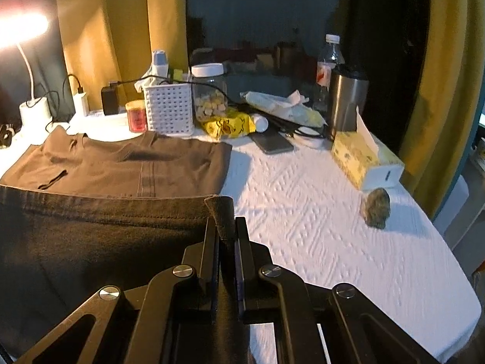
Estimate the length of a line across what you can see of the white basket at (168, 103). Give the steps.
Real span ≈ 9.1 cm
Opposite edges: (146, 112), (192, 109)
Span in the image = √((192 - 146)² + (112 - 109)²) = 46 px
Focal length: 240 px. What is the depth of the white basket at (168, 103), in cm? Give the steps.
Distance = focal length · real span / span in the image = 240 · 9.1 / 46 = 47.5 cm
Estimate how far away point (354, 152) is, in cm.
35.5
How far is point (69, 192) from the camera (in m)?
0.321
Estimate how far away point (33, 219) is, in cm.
14.8
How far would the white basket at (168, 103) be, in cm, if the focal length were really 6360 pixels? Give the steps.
Distance = focal length · real span / span in the image = 6360 · 9.1 / 46 = 1258.2 cm
